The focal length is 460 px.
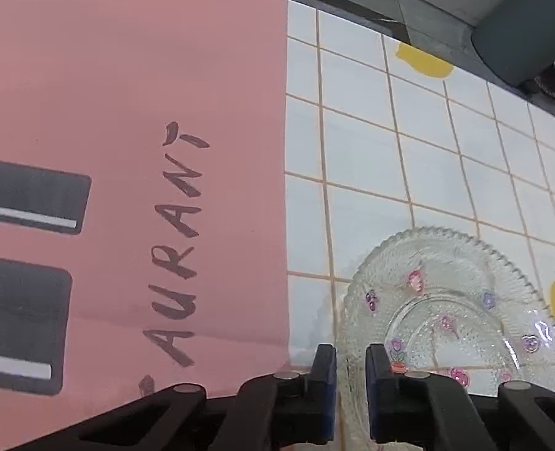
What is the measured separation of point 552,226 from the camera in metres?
0.29

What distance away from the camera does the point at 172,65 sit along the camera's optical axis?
0.698 feet

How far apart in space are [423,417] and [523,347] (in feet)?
0.41

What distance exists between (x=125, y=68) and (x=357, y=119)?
126mm

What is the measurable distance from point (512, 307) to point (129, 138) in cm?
18.9

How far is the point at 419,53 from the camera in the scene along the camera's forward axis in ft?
1.01

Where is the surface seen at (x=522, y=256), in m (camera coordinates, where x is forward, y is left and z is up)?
(0.256, -0.150, -0.019)

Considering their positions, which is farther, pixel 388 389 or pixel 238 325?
pixel 238 325

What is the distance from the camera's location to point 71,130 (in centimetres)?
17.7

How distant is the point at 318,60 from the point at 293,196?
9.9 centimetres

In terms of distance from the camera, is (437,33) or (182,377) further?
(437,33)

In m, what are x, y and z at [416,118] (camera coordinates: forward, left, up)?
(0.271, -0.083, 0.067)

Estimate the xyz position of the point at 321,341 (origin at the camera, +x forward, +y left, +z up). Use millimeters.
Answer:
(178, -17, -46)

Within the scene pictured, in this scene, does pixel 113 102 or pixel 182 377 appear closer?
pixel 182 377

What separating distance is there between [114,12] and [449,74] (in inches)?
9.25

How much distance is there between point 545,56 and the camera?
1.15 metres

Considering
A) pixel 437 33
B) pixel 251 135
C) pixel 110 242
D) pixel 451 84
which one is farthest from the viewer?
pixel 437 33

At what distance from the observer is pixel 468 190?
10.26 inches

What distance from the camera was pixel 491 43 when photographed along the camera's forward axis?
122.9 centimetres

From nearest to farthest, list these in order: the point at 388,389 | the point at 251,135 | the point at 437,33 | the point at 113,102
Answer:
the point at 388,389, the point at 113,102, the point at 251,135, the point at 437,33

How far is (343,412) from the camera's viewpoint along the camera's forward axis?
6.18 inches

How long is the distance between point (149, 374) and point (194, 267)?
0.145ft

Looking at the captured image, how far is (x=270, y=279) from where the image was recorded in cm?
18.3
